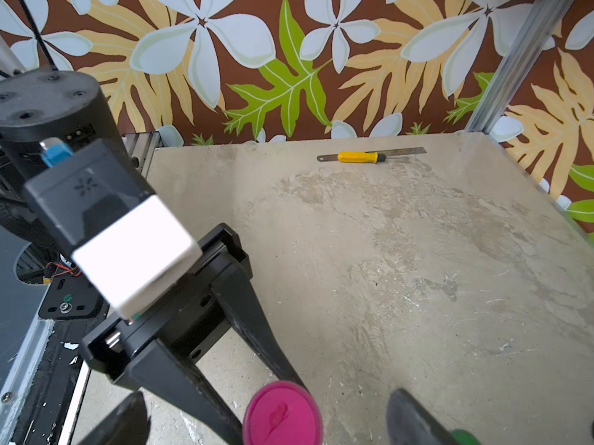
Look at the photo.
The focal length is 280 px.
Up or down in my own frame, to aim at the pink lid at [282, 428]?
down
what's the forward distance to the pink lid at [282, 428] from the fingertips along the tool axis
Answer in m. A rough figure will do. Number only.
0.01
